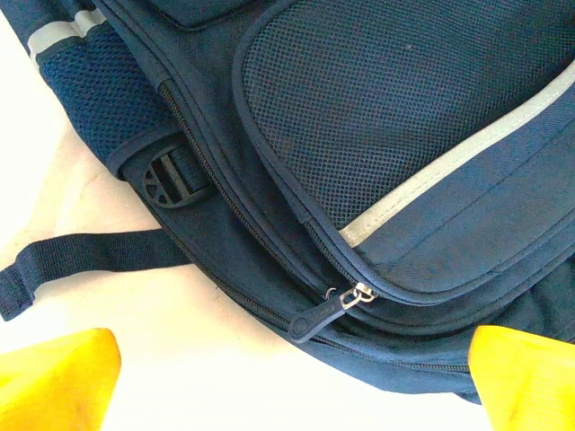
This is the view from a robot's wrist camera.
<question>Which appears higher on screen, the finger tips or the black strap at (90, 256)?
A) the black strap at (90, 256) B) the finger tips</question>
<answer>A)</answer>
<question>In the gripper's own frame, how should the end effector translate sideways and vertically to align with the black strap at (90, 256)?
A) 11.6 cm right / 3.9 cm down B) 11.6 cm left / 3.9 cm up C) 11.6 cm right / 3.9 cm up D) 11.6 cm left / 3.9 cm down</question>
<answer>D)</answer>
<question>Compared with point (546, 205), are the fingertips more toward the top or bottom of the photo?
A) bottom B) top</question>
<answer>A)</answer>
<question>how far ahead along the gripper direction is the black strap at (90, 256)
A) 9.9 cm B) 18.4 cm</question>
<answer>A)</answer>
